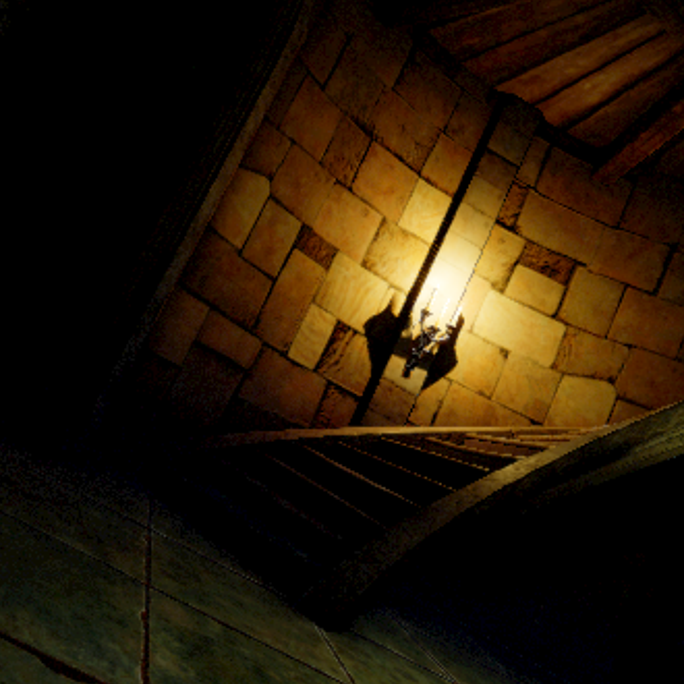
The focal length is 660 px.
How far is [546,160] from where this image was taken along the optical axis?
8.34m

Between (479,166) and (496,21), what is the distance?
1586mm

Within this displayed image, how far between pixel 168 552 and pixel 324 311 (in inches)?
148

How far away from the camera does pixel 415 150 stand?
25.1 ft

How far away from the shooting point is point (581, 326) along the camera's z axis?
8.19 m

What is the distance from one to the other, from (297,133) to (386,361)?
265 centimetres

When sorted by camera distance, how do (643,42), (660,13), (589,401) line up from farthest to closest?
1. (589,401)
2. (643,42)
3. (660,13)

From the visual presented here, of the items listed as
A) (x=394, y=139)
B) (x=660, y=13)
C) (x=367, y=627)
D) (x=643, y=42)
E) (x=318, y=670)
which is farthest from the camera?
(x=394, y=139)

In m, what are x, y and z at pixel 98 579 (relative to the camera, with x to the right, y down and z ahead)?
(-1.06, 1.01, 2.83)

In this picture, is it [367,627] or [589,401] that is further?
[589,401]

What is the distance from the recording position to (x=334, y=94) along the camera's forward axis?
678 centimetres

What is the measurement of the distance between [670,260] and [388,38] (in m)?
4.11

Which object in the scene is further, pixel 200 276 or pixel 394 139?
pixel 394 139

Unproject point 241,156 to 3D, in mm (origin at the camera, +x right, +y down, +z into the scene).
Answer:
(-922, -1697, 5799)

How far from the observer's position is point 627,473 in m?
5.50

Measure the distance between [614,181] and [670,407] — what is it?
386 centimetres

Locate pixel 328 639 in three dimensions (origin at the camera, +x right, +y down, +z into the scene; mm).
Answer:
(-116, 1666, 4009)

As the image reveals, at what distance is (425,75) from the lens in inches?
299

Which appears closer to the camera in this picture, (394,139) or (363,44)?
(363,44)

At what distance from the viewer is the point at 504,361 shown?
26.4 ft

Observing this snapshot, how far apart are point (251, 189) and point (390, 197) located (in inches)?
74.8

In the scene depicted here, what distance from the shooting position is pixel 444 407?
784 cm

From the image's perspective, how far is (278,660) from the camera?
10.4 feet
